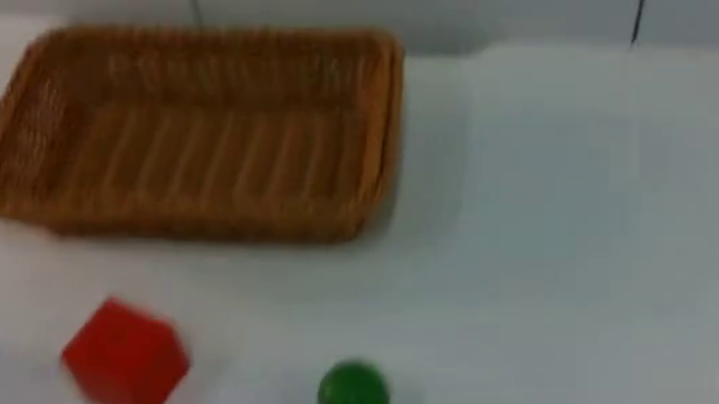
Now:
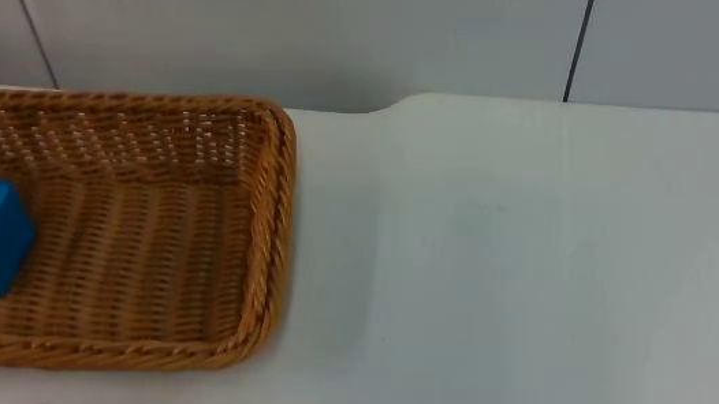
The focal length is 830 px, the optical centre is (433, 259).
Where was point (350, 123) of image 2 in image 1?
[448, 66]
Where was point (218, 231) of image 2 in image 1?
[340, 143]
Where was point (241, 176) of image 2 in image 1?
[358, 100]
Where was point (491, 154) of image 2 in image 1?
[569, 87]
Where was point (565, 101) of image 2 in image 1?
[634, 42]
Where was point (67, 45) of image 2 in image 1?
[220, 11]
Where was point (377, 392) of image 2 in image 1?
[470, 261]
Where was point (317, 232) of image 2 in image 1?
[420, 146]
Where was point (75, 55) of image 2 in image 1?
[226, 20]
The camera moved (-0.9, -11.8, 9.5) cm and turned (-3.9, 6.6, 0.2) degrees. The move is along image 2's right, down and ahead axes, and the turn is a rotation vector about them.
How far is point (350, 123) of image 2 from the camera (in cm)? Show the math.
In image 1: (448, 66)
Lens distortion: small
Without the rotation = (448, 66) rotated by (3.9, -6.6, -0.2) degrees = (351, 4)
Disparity in y = 4 - 123 = -119 px
Pixels from centre = 4 - 259 = -255 px
Depth = (focal length * move down - pixels from centre * move ahead) / disparity = (830 * (-11.8) - (-255) * 9.5) / (-119) = (-9794 - (-2422.5)) / (-119) = -7371.5 / (-119) = 61.9 cm
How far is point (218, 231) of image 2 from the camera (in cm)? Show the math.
In image 1: (340, 143)
Lens distortion: small
Without the rotation = (340, 143) rotated by (3.9, -6.6, -0.2) degrees = (239, 82)
Disparity in y = 82 - 231 = -149 px
Pixels from centre = 82 - 259 = -177 px
Depth = (focal length * move down - pixels from centre * move ahead) / disparity = (830 * (-11.8) - (-177) * 9.5) / (-149) = (-9794 - (-1681.5)) / (-149) = -8112.5 / (-149) = 54.4 cm
